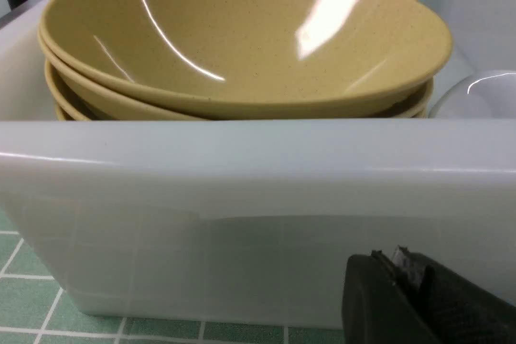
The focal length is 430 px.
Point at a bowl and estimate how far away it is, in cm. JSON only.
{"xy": [231, 59], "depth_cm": 31.6}
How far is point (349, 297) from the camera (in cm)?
11.8
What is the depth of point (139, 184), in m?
0.133
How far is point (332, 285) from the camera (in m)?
0.201
